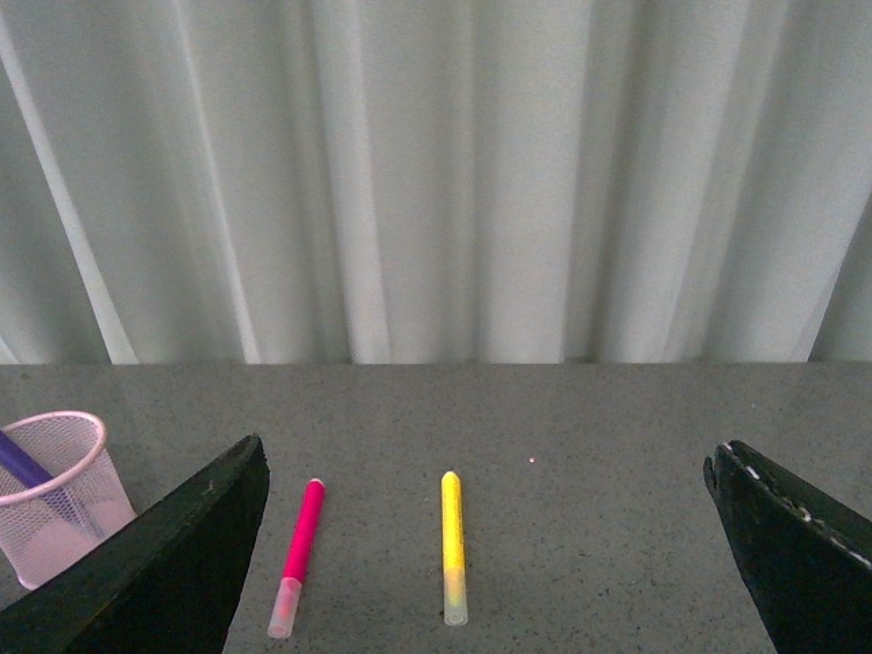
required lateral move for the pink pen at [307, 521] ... left
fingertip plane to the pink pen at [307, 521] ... 21.9 cm
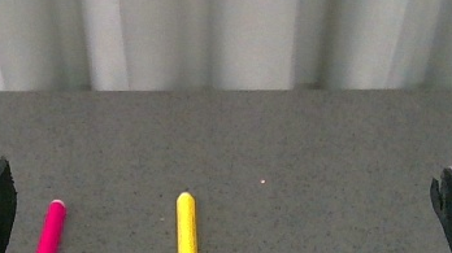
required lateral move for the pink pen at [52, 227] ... left
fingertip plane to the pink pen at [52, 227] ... 23.3 cm
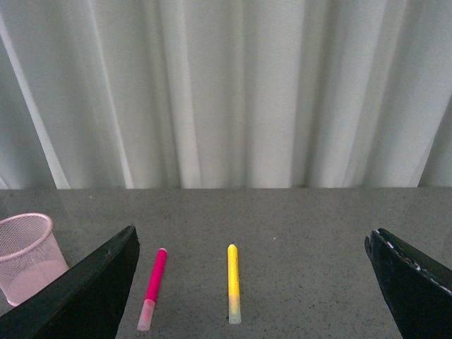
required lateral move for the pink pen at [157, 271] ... left
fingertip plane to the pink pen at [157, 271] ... 21.6 cm
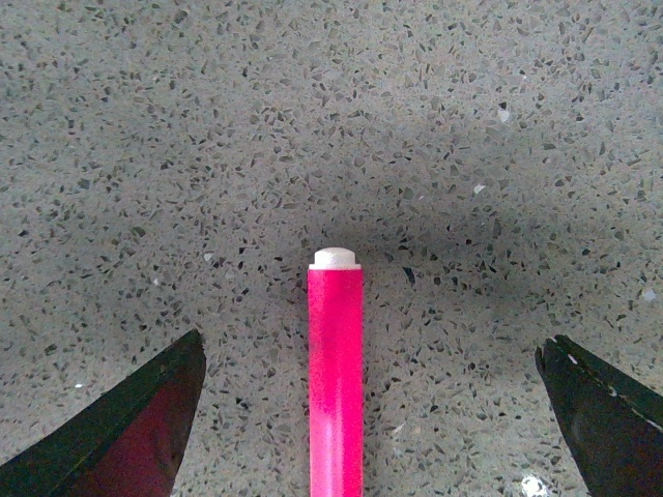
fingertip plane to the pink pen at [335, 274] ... 1.9 cm
